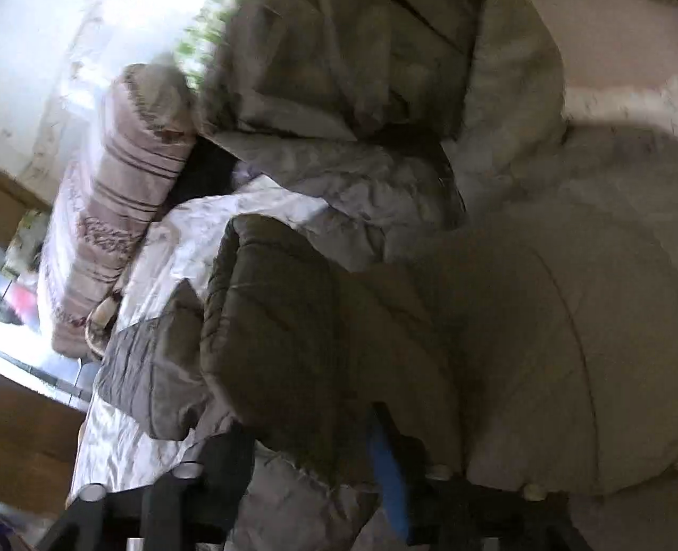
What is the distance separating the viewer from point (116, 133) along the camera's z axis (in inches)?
16.38

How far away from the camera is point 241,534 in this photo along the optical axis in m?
0.164

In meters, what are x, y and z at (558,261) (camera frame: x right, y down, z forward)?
(0.116, -0.012, 0.145)

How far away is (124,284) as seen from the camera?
0.604 meters

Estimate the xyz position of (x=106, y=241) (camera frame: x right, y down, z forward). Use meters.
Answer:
(-0.456, -0.086, 0.530)

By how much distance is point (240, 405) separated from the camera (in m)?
0.088

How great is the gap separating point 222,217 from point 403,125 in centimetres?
32.8

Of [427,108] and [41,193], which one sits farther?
[41,193]

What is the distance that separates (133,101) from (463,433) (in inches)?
23.82

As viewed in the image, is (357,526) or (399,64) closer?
(357,526)

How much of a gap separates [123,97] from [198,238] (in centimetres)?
30.7

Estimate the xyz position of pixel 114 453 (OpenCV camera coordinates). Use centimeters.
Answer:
(-35.0, 26.8, 36.2)

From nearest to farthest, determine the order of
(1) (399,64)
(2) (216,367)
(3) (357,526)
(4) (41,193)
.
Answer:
(2) (216,367) → (3) (357,526) → (1) (399,64) → (4) (41,193)

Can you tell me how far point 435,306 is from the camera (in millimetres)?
176

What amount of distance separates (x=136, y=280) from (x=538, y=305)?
65.8 centimetres

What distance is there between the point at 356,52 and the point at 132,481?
50.8 cm

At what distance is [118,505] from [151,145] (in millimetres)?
546

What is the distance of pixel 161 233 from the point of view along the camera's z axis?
56.3 centimetres

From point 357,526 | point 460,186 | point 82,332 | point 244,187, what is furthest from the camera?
point 82,332

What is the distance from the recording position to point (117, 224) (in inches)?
20.43

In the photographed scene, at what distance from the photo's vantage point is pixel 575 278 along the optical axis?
13.4 centimetres

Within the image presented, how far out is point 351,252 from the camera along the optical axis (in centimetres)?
27.5

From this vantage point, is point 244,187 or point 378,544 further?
point 244,187
